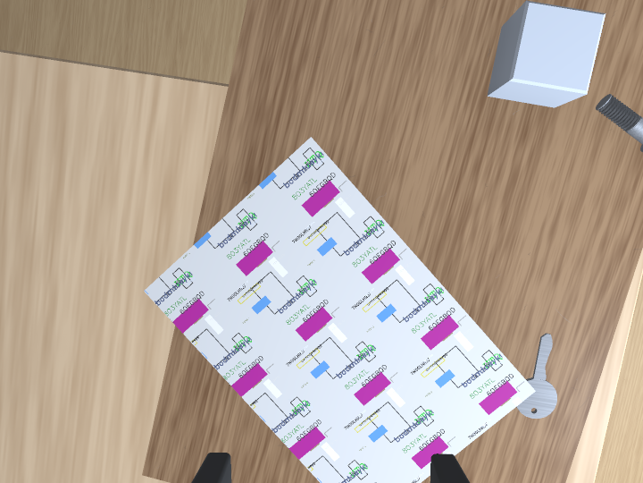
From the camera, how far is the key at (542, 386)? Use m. 0.321 metres.
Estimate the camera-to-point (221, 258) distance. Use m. 0.291 metres.
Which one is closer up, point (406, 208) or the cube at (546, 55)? The cube at (546, 55).
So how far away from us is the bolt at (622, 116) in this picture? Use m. 0.291 metres.
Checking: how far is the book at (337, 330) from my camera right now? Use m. 0.292 metres.
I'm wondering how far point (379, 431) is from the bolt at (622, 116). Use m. 0.247 metres.
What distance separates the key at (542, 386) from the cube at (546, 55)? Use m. 0.212 metres.
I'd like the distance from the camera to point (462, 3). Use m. 0.302 metres.
